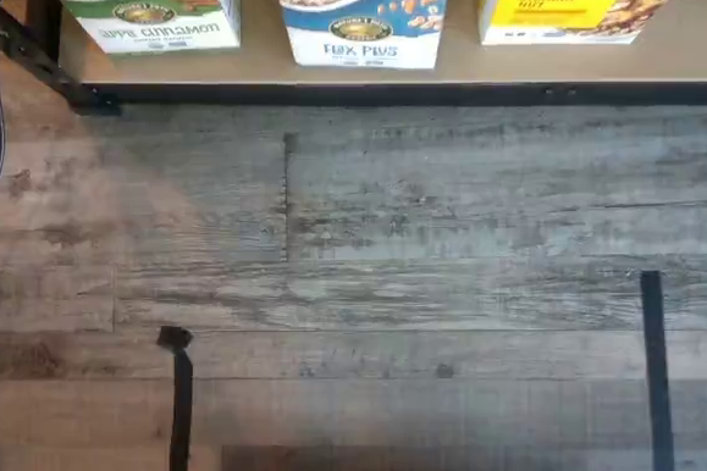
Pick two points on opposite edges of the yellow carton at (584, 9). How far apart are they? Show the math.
True size ≈ 13.7 cm
Edges: (480, 9), (656, 9)
Apparent size = 656 - 480 = 176 px
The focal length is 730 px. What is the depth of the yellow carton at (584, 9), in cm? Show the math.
Distance from the camera = focal length · true size / apparent size = 730 · 13.7 / 176 = 56.8 cm
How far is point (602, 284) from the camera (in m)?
0.71
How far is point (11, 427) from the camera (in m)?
0.76
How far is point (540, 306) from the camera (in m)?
0.71
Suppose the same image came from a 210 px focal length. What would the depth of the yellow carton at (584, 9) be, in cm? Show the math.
Distance from the camera = focal length · true size / apparent size = 210 · 13.7 / 176 = 16.3 cm
